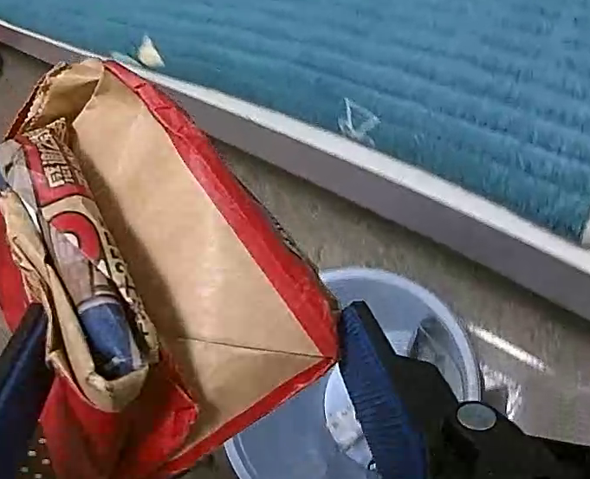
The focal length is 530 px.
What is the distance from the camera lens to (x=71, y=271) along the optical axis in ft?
0.331

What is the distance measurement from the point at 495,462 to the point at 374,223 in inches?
28.60

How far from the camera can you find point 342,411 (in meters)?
0.705

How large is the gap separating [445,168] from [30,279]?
0.921 feet

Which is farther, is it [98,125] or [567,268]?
[567,268]

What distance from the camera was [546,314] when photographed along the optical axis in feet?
2.172

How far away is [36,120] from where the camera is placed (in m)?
0.135

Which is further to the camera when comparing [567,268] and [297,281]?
[567,268]

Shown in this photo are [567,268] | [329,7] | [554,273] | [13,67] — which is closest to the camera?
[567,268]

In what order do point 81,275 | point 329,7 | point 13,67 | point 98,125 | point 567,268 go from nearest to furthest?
1. point 81,275
2. point 98,125
3. point 567,268
4. point 329,7
5. point 13,67

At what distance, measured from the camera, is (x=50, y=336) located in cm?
9.6

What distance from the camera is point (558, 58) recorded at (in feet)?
0.985

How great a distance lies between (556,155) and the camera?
0.288 metres

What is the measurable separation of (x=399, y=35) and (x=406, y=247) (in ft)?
1.461

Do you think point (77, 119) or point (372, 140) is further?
point (372, 140)

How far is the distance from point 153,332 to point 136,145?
1.86 inches

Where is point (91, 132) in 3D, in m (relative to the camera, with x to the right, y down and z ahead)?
(-0.051, -0.027, 0.125)

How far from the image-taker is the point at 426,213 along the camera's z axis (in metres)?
0.401

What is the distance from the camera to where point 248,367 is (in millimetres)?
111

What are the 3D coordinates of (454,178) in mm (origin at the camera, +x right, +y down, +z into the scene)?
(104, -37, 332)

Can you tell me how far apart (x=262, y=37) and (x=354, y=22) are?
78mm

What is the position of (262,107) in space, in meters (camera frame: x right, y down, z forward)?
(-0.025, -0.106, 0.420)

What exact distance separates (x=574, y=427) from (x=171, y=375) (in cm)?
68.0
